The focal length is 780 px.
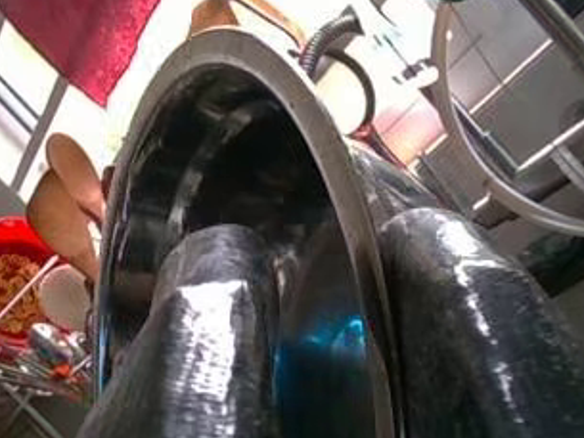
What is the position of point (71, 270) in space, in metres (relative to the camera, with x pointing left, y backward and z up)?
(0.229, -0.792, -0.053)

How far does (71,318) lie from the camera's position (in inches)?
30.41

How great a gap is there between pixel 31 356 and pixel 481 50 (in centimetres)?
49.5

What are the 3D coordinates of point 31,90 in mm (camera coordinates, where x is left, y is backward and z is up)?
(330, -980, 162)

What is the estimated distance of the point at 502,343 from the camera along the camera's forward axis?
0.210 feet

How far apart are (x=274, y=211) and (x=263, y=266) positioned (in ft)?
0.27

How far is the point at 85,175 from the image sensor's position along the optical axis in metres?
0.80

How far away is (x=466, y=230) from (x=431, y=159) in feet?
1.75

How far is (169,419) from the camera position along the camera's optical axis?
2.34 inches

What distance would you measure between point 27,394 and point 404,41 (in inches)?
19.24

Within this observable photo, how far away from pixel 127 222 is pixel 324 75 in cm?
47.5

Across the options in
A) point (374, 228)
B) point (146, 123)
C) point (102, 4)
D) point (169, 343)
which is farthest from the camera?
point (102, 4)

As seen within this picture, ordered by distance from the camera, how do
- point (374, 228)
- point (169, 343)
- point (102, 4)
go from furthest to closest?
point (102, 4) → point (374, 228) → point (169, 343)

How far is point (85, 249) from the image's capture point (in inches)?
30.73

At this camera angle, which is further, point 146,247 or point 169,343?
point 146,247

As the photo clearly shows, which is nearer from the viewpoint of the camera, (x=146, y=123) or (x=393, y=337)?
(x=393, y=337)

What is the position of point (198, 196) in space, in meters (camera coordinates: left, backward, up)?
(0.022, -0.183, 0.005)

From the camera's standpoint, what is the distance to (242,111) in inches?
6.18

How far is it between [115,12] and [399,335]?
0.70 metres

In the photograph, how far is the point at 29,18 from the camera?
80.2 centimetres

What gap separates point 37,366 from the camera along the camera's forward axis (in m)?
0.73

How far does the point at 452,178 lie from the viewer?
0.60 m
